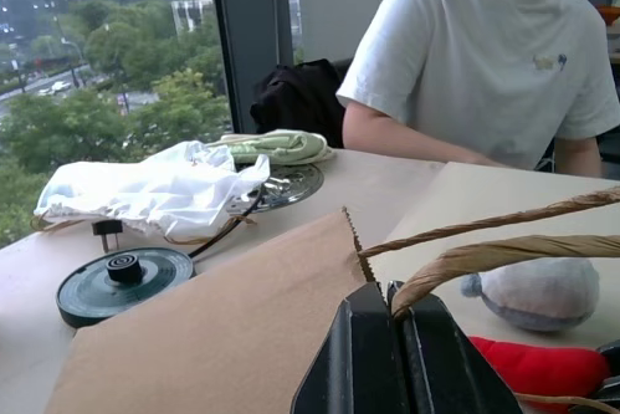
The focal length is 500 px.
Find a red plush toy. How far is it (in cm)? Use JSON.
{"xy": [533, 371], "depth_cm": 29.7}
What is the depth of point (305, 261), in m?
0.152
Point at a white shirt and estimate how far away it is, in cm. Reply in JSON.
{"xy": [493, 67], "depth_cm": 81.0}
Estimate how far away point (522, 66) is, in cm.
81.8
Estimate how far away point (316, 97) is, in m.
0.970
